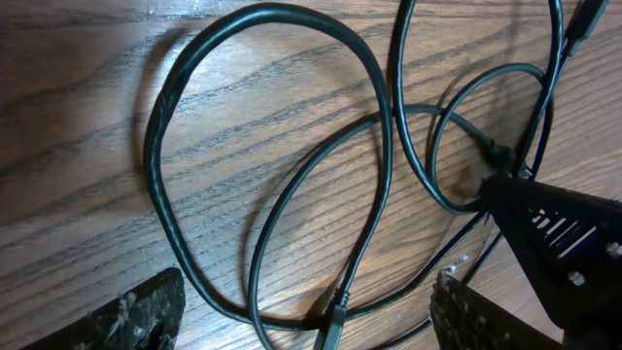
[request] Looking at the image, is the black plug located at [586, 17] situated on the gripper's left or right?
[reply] Hmm, right.
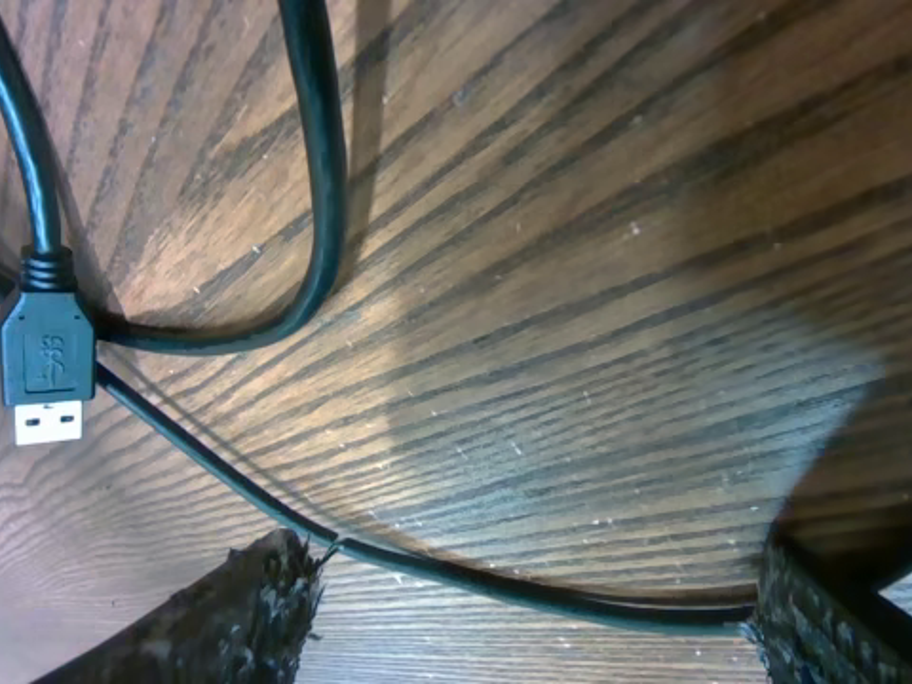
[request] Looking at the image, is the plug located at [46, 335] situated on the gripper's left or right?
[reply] Hmm, left.
